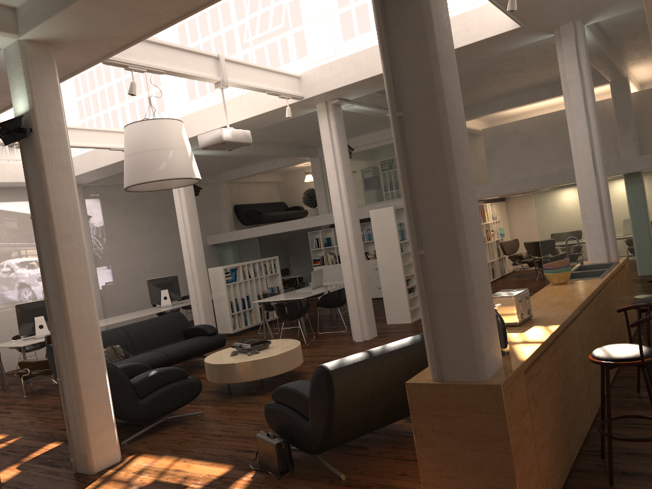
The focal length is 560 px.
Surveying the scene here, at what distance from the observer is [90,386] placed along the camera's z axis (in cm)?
652

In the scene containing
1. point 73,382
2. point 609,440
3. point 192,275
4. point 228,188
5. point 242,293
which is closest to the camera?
point 609,440

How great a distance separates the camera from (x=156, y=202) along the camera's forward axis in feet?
65.5

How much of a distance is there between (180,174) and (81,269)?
138 inches

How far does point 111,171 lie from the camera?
624 inches

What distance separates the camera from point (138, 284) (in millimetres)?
18923

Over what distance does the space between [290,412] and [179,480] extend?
140cm

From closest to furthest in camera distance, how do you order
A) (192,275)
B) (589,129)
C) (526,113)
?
(589,129) → (192,275) → (526,113)

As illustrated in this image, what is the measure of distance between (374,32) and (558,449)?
356 inches

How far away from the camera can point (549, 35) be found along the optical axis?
9.45 meters

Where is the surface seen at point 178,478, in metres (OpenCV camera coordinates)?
(-1.55, 2.46, 5.93)

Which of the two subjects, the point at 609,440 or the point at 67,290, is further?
the point at 67,290

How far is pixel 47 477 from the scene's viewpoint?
21.6ft

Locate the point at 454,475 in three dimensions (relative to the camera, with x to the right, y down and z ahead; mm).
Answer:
(876, 1569, 3838)

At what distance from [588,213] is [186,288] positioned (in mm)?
14956

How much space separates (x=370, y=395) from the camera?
17.4 feet

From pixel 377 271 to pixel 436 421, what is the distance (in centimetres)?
1428

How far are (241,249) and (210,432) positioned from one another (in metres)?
14.3

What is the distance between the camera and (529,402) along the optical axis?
158 inches

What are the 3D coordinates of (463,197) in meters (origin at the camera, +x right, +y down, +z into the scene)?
(0.91, -0.31, 3.75)

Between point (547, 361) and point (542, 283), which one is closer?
point (547, 361)

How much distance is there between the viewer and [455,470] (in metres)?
3.83

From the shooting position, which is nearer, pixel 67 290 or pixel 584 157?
pixel 67 290
